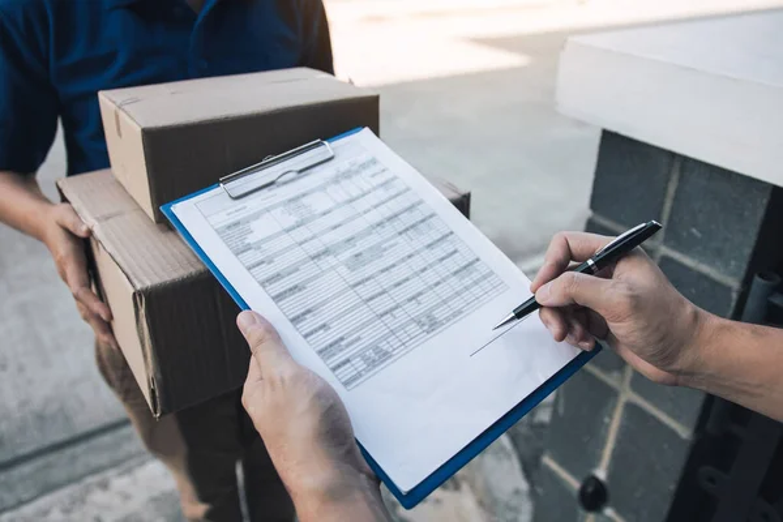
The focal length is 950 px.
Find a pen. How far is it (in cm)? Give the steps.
Pixel: (594, 264)
Edges: (493, 329), (657, 222)
Span in the image = √((657 - 493)² + (329 - 222)²) = 196 px
Real span ≈ 15.0 cm
Distance = focal length · real span / span in the image = 950 · 15.0 / 196 = 72.7 cm
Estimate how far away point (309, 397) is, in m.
0.632
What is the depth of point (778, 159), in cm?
75.7
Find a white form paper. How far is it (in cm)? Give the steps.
Pixel: (384, 298)
Edges: (251, 180), (505, 411)
Span in the image = √((505 - 251)² + (411 - 180)²) = 343 px
Real span ≈ 25.8 cm
Distance = focal length · real span / span in the image = 950 · 25.8 / 343 = 71.5 cm
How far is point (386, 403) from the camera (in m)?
0.664
